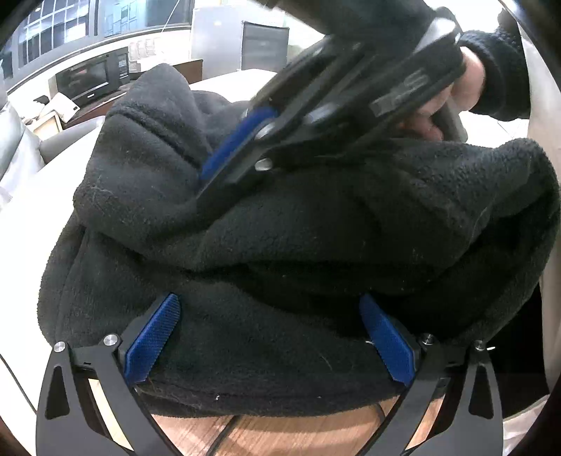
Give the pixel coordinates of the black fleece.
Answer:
(298, 224)

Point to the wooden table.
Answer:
(266, 435)

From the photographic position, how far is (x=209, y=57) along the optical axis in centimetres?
133.0

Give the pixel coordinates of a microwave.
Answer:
[91, 77]
